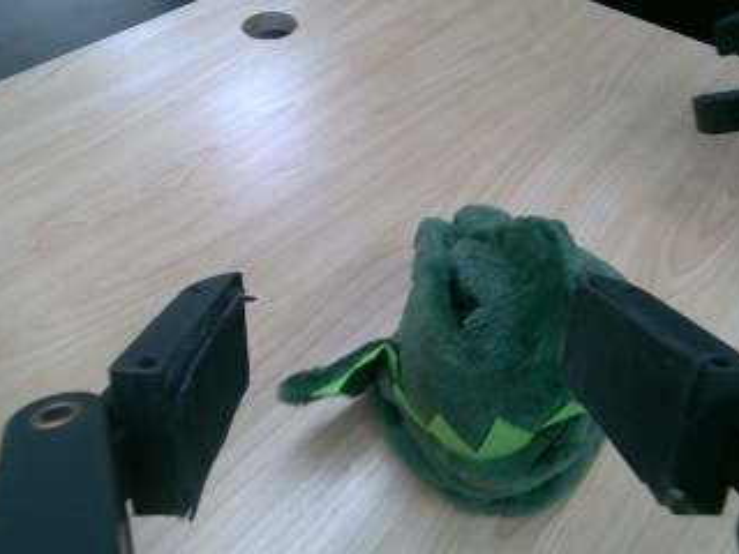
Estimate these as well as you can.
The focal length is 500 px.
[INFO] deeper object, the spot at x=527, y=167 vs the spot at x=460, y=490: the spot at x=527, y=167
[INFO] the spot at x=352, y=259 compared to the spot at x=640, y=144, nearer: the spot at x=352, y=259
[INFO] line length the spot at x=527, y=167 to the spot at x=319, y=171: 14 cm
[INFO] viewer distance to the spot at x=250, y=155: 34 cm
[INFO] the spot at x=319, y=171 depth value: 33 cm
[INFO] measured depth of the spot at x=682, y=245: 30 cm
[INFO] the spot at x=250, y=155 to the spot at x=682, y=245 straight line: 28 cm
